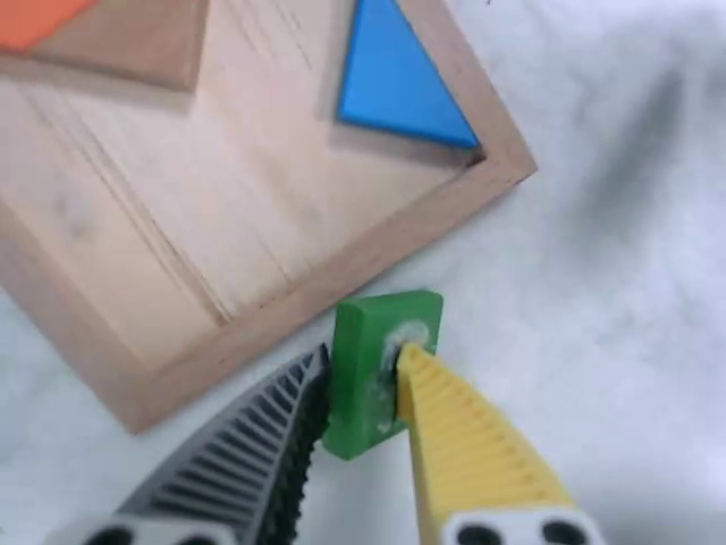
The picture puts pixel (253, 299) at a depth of 13cm.
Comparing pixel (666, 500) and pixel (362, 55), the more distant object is pixel (666, 500).
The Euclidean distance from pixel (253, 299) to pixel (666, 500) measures 14cm.
